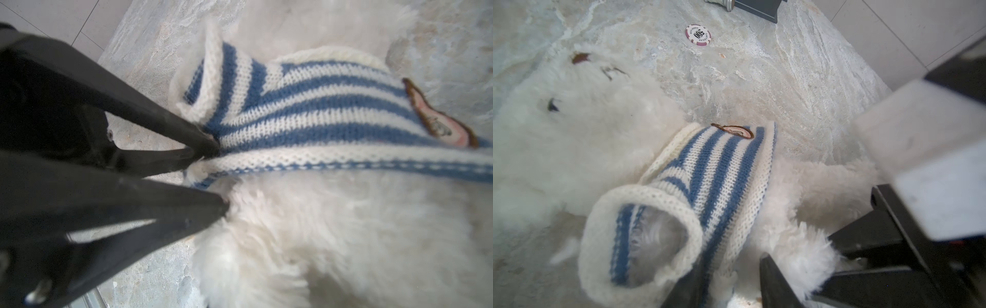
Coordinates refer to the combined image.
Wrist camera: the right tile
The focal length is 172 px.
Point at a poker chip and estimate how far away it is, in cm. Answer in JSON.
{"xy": [697, 35], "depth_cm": 27.3}
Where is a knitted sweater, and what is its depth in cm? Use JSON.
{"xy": [714, 170], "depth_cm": 10.5}
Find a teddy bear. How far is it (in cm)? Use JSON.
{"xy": [560, 149], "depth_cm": 10.7}
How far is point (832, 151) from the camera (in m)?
0.279
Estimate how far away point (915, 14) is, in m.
0.366
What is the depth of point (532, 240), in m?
0.143
